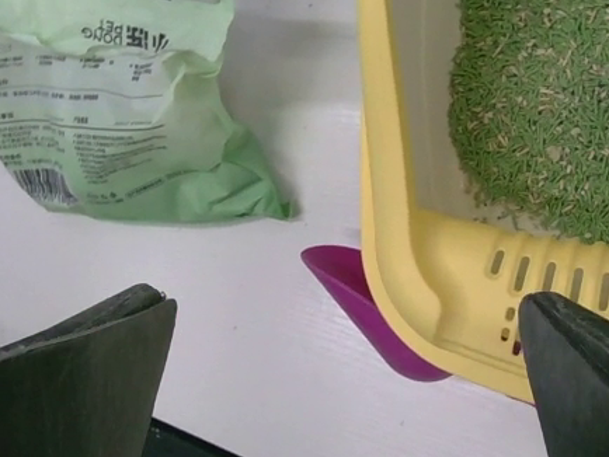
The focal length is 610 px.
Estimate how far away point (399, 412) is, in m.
0.399
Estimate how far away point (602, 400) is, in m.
0.101
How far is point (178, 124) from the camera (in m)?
0.369
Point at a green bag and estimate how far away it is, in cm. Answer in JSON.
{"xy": [89, 63], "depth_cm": 39.6}
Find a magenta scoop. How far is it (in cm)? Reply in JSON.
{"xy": [331, 262], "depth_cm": 37.3}
